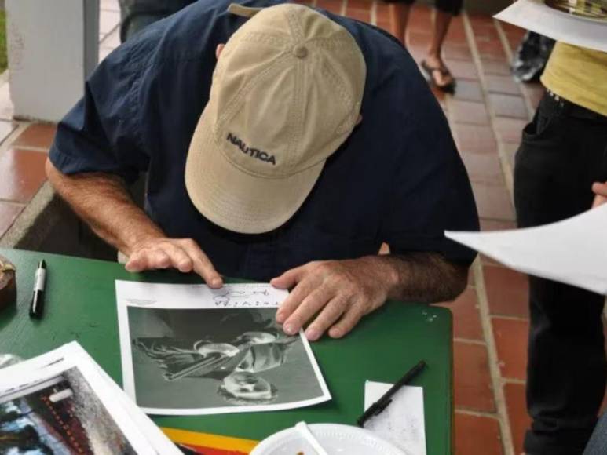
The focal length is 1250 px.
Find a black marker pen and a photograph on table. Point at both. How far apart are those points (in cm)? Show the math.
Black marker pen: at (38, 291), depth ≈ 139.1 cm
Photograph on table: at (213, 358), depth ≈ 133.5 cm
Gap in the image plane ≈ 21.0 cm
Depth gap = 139.1 - 133.5 = 5.6 cm
Distance = √(gap in the image plane² + depth gap²) = √(21.0² + 5.6²) = 21.7 cm
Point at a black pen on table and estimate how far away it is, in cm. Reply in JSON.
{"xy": [389, 394], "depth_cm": 130.8}
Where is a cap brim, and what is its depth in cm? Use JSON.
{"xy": [240, 188], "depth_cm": 146.9}
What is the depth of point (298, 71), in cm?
145.4
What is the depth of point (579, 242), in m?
1.15
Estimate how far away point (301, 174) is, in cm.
147.8
